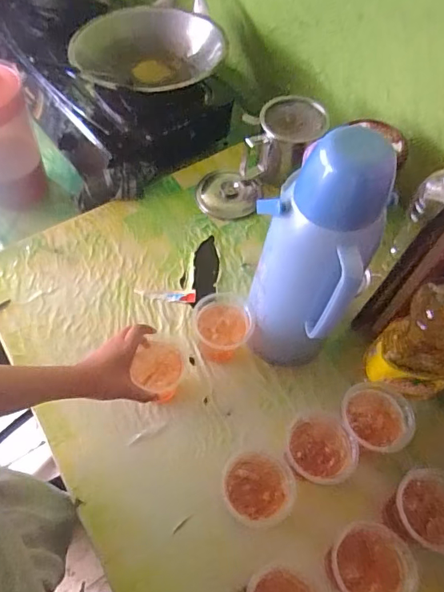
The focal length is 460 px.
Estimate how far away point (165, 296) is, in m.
0.80
